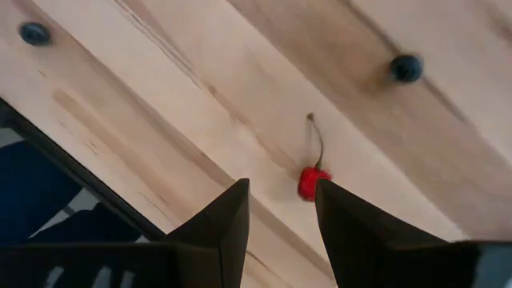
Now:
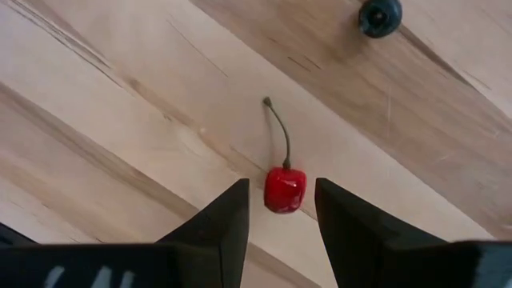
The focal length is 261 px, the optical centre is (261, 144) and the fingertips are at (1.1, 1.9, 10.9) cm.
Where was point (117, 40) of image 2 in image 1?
[205, 57]
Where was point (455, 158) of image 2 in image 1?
[452, 179]
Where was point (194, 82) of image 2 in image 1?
[258, 94]
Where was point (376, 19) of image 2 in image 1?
[402, 71]
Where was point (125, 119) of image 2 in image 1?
[200, 114]
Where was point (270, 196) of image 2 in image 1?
[303, 187]
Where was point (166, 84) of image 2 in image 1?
[235, 93]
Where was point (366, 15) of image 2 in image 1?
[396, 68]
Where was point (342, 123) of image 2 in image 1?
[366, 141]
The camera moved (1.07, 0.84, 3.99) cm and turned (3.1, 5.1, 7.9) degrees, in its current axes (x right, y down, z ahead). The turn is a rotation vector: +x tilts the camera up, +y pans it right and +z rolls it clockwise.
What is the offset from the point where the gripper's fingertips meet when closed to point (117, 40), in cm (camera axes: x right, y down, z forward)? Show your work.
In image 1: (205, 57)
Lens distortion: small
Corrected for the turn = (205, 57) rotated by (-3.1, -5.1, -7.9) degrees = (171, 81)
Shift in x = 171 - 117 = 54 px
Pixels from centre = 171 - 261 = -90 px
Depth = (focal length * move right - pixels from centre * move ahead) / shift = (261 * 1.07 - (-90) * 3.99) / 54 = (279.27 - (-359.1)) / 54 = 638.37 / 54 = 11.8 cm
Right of the camera = (x - centre x) * depth / focal length = (117 - 261) * 11.8 / 261 = -6.5 cm
Down from the camera = (y - centre y) * depth / focal length = (40 - 144) * 11.8 / 261 = -4.7 cm
Offset = (right, down, depth) - fingertips = (-6.5, -4.7, 11.8) - (1.1, 1.9, 10.9) = (-7.6, -6.6, 0.9) cm
Is that point where the fingertips would close? no
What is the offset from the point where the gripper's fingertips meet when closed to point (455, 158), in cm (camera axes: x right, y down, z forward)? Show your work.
In image 1: (452, 179)
Lens distortion: small
Corrected for the turn = (452, 179) rotated by (-3.1, -5.1, -7.9) degrees = (423, 167)
Shift in x = 423 - 455 = -32 px
Pixels from centre = 423 - 261 = 162 px
Depth = (focal length * move right - pixels from centre * move ahead) / shift = (261 * 1.07 - 162 * 3.99) / (-32) = (279.27 - 646.38) / (-32) = -367.11 / (-32) = 11.5 cm
Right of the camera ~ 8.7 cm
Down from the camera ~ 0.6 cm
Offset = (right, down, depth) - fingertips = (8.7, 0.6, 11.5) - (1.1, 1.9, 10.9) = (7.6, -1.3, 0.6) cm
Is that point where the fingertips would close? no
